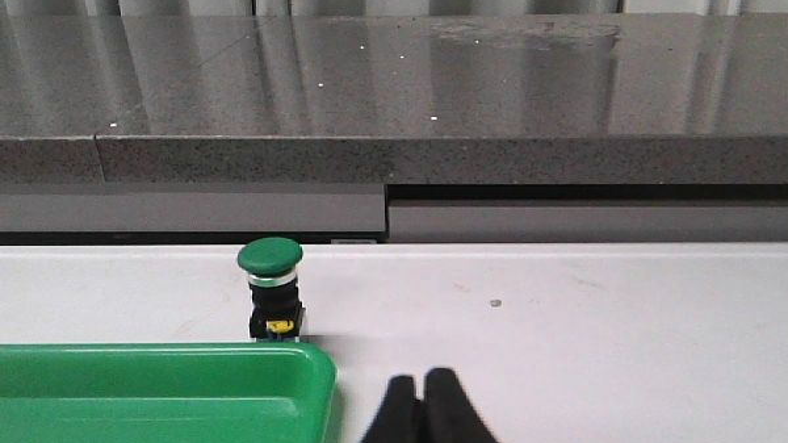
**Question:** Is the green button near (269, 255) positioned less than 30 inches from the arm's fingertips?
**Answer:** Yes

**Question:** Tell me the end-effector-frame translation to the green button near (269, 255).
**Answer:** Left 3.6 inches; down 2.8 inches; forward 10.2 inches

